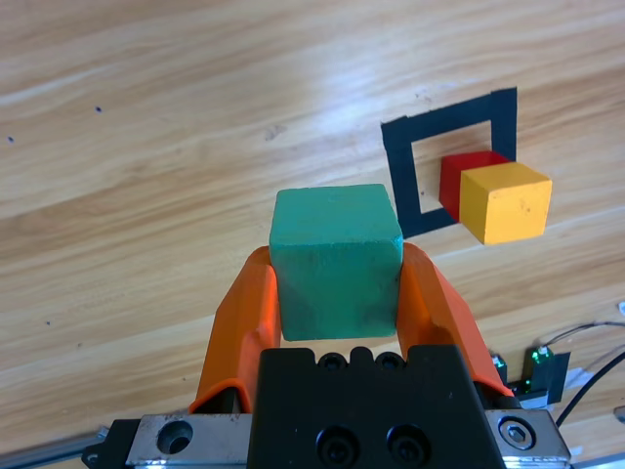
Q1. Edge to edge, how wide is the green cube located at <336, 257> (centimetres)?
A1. 4.3 cm

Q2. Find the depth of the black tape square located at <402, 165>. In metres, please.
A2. 0.302 m

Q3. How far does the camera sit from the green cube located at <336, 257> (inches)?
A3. 4.9 in

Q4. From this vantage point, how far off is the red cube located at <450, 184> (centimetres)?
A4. 28.9 cm

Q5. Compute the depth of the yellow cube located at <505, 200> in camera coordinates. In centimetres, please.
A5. 23.4 cm

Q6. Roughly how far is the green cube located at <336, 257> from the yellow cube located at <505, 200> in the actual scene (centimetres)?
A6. 15.8 cm

